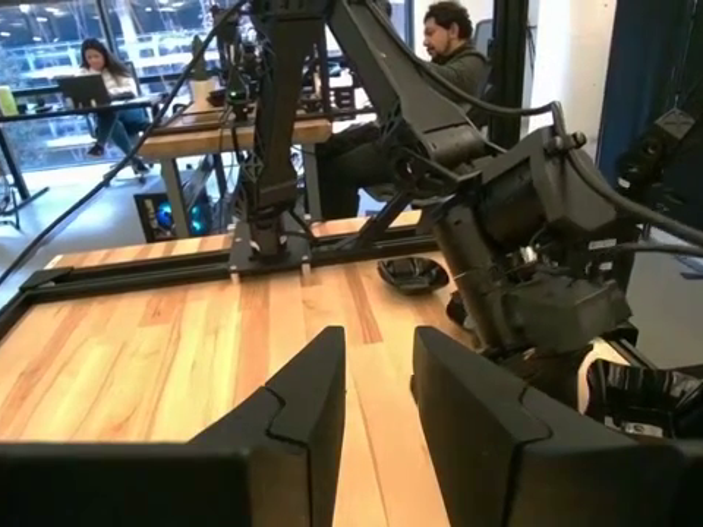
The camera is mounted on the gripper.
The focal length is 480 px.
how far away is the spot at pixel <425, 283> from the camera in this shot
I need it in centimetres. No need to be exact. 62
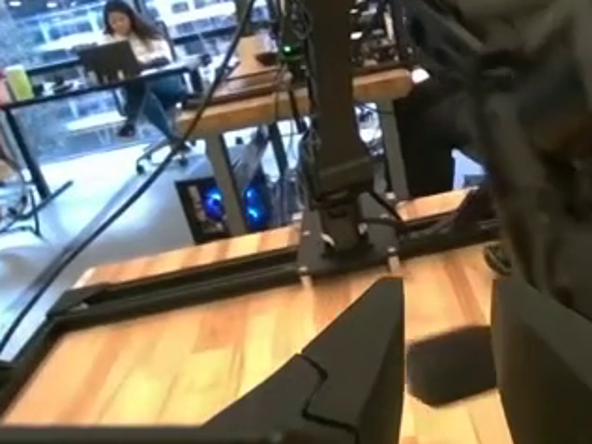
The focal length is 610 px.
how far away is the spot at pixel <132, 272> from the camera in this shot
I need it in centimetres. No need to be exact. 90
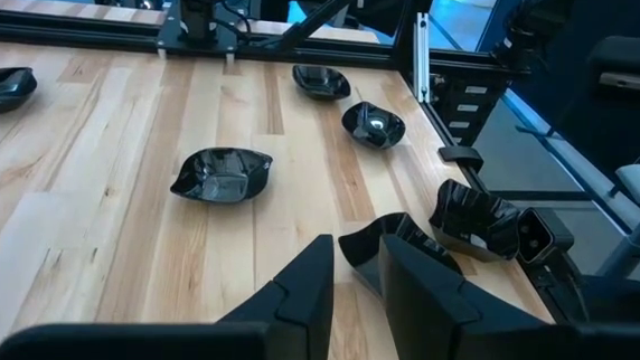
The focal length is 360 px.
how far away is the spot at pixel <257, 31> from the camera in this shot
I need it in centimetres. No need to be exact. 71
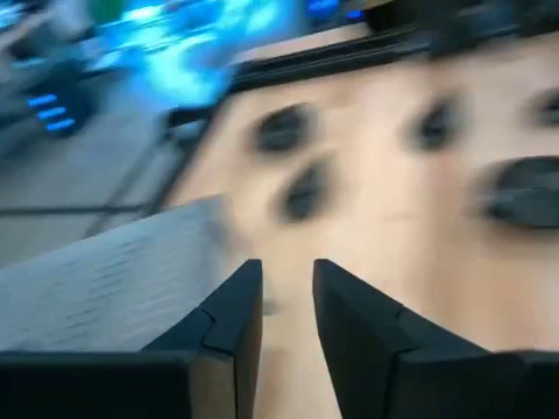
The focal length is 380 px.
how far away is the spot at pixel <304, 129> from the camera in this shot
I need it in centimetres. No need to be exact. 54
